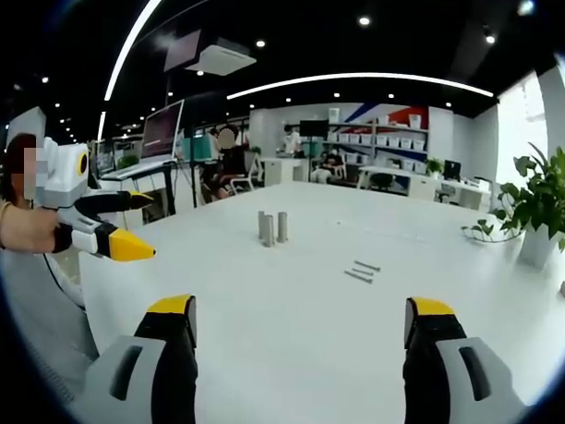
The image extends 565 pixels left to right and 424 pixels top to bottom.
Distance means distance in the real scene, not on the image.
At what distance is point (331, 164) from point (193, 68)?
3842 mm

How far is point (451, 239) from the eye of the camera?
401mm

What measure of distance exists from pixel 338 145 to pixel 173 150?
213.03 inches

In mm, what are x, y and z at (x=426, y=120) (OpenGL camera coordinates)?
(3986, 2571, -3888)

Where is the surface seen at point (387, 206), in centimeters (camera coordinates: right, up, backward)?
(42.7, 2.3, -71.8)

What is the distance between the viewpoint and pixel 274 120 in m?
6.077

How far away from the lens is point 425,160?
4.067 m

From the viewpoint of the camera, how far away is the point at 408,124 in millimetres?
4242

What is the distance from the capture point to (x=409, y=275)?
11.19 inches

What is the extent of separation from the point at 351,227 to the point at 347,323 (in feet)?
1.091

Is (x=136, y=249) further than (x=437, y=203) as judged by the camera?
No

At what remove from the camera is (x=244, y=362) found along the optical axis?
15.4cm

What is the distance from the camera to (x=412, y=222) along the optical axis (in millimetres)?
545

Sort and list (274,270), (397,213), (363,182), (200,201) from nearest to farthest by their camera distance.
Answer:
(274,270)
(397,213)
(200,201)
(363,182)

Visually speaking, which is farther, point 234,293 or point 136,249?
point 234,293

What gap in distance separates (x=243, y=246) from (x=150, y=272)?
0.203 meters

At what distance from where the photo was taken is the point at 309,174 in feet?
13.935

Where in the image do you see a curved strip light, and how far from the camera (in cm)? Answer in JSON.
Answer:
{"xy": [353, 76], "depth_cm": 310.5}
